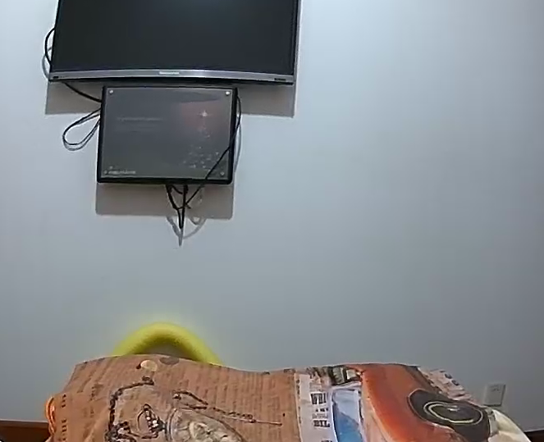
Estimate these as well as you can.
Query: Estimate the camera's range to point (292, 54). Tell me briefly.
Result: Roughly 1.48 m from the viewpoint.
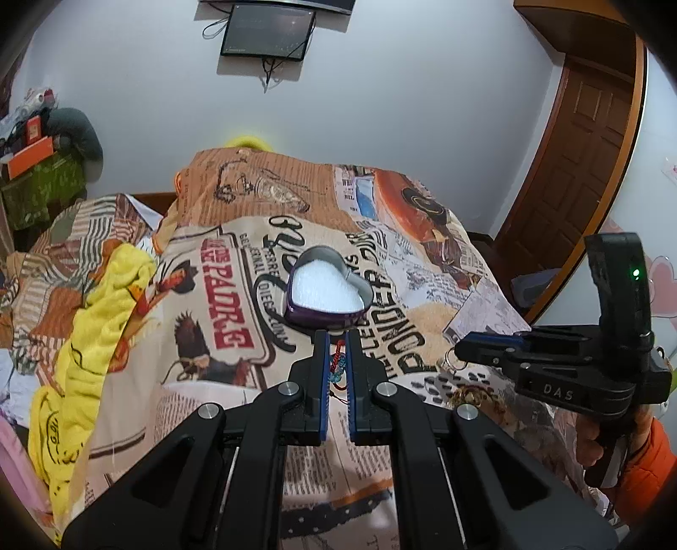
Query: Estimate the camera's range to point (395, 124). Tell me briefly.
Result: Roughly 1.31 m from the viewpoint.
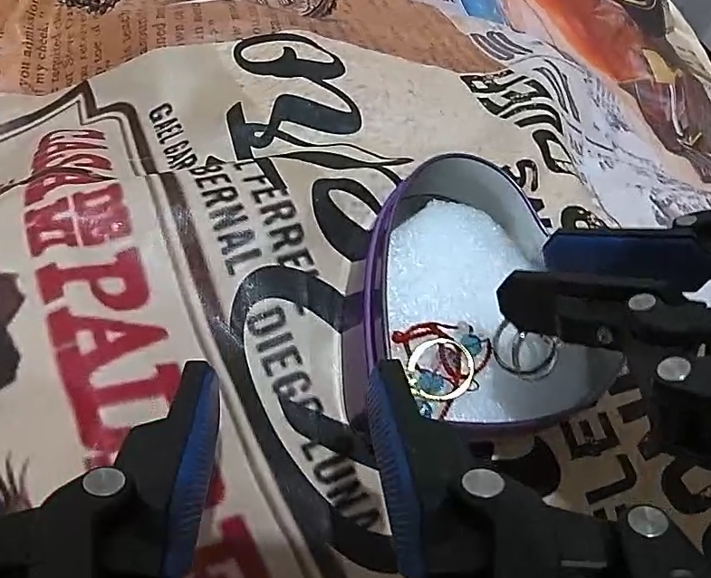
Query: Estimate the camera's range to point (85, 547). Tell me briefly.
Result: Roughly 0.06 m from the viewpoint.
